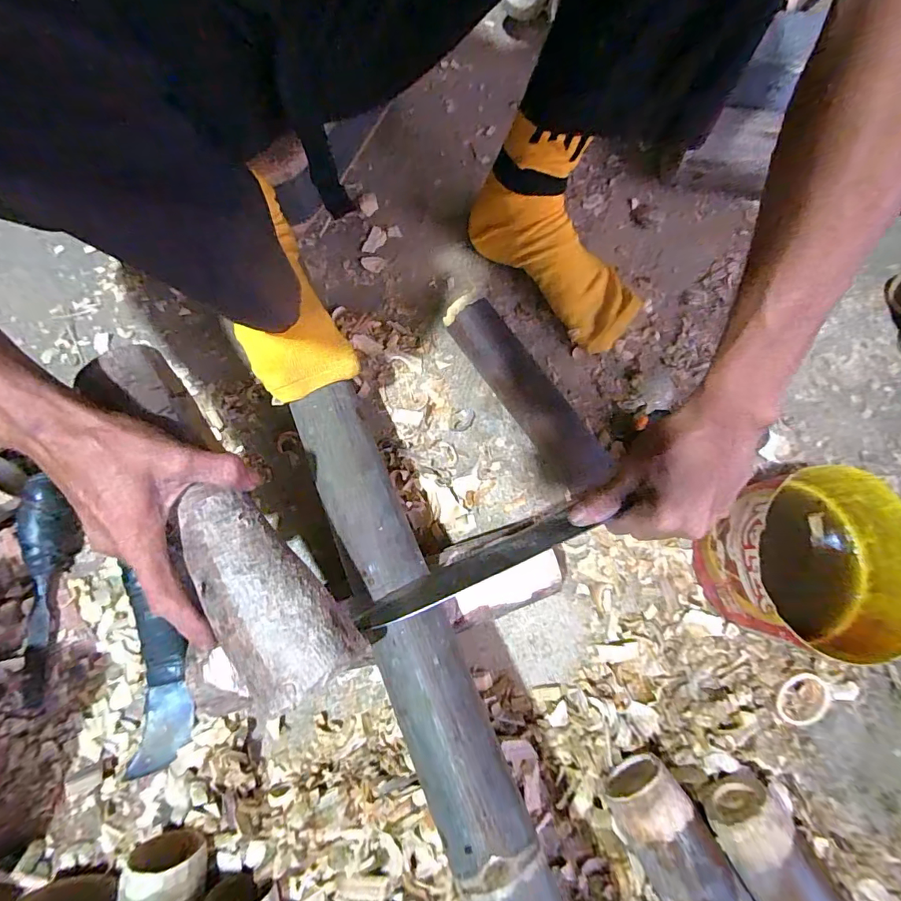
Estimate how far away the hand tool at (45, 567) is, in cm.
41.9
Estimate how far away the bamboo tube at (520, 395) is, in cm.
47.8
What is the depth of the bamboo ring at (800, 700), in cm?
42.2
